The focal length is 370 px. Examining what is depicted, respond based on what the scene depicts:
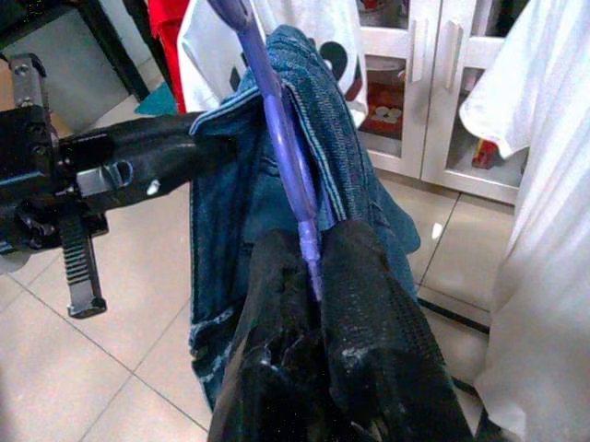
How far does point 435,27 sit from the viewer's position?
0.677m

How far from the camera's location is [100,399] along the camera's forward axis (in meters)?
0.822

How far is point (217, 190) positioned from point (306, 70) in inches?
2.79

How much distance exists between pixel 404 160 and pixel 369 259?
3.004ft

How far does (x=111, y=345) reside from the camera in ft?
2.838

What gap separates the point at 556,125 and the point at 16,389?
1.106 m

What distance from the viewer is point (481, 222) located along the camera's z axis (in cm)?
97.1

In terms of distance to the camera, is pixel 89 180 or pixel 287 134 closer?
pixel 287 134

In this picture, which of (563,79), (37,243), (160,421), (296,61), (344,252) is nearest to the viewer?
(344,252)

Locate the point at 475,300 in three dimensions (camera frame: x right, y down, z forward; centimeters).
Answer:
(41.5, 19.7, 85.5)

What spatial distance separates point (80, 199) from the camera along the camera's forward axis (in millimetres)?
161

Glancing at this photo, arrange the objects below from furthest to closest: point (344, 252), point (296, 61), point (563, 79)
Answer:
point (563, 79) > point (296, 61) > point (344, 252)

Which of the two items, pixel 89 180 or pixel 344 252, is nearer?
pixel 344 252

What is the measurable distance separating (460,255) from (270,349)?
3.148 ft

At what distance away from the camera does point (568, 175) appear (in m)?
0.343

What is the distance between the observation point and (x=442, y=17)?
661 millimetres

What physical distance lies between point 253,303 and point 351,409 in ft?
0.082

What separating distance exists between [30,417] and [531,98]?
1.091 m

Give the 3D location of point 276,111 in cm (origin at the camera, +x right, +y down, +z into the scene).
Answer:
(-0.4, -2.4, 8.6)

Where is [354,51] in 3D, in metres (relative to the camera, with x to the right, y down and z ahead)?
(0.097, -0.268, 0.607)

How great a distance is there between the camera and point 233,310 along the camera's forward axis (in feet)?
0.659

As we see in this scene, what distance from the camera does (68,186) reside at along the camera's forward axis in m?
0.158

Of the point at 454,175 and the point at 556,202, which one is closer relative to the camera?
the point at 556,202
